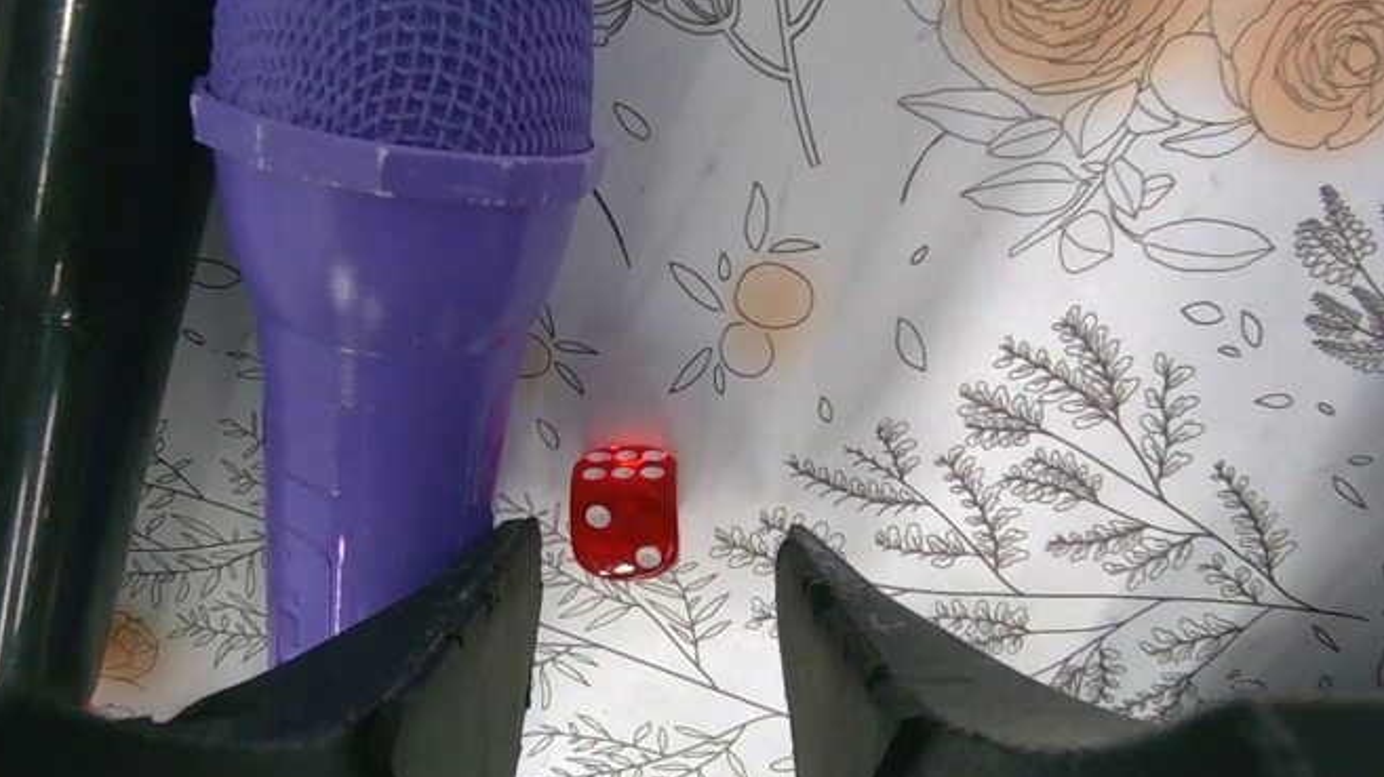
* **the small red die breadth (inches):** 0.7
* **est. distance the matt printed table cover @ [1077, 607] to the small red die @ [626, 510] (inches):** 3.5
